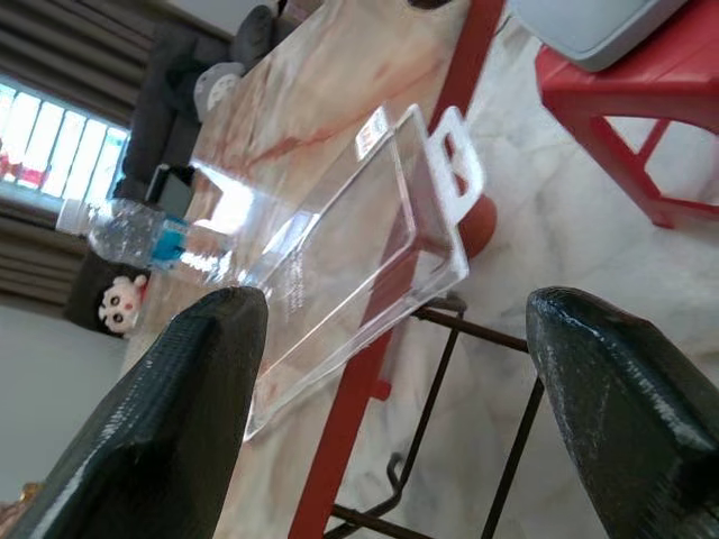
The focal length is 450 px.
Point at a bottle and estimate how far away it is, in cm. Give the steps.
Pixel: (136, 235)
Edges: (154, 268), (168, 216)
Span in pixels = √((168 - 154)² + (268 - 216)²) = 54 px
Physical span ≈ 4.7 cm
Distance from the camera = focal length × physical span / span in pixels = 450 × 4.7 / 54 = 39.2 cm
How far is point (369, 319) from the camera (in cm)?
19.4
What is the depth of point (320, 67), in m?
0.363
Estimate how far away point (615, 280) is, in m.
0.853
